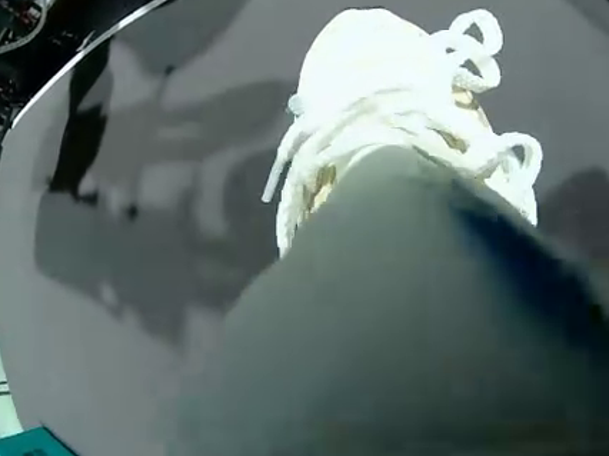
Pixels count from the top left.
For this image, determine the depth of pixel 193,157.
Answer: 21 cm.
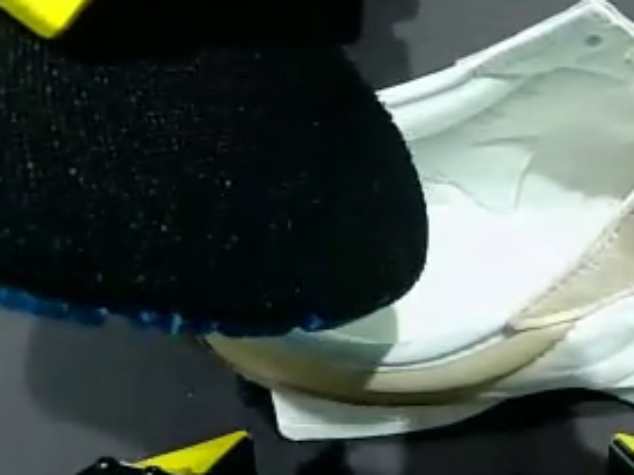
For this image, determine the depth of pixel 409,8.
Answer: 28 cm.
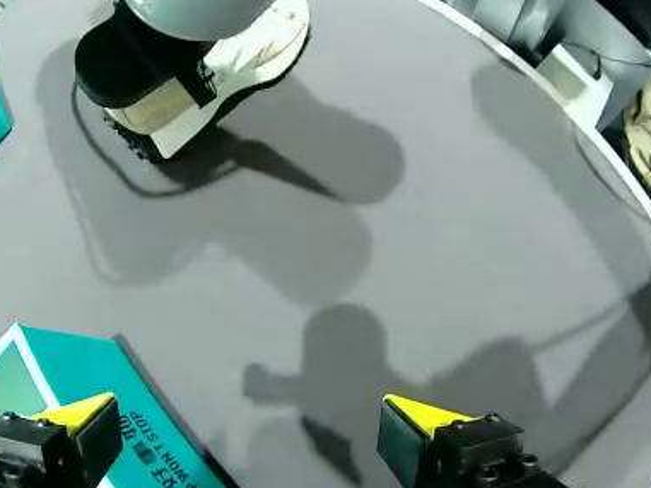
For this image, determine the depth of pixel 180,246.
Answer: 33 cm.
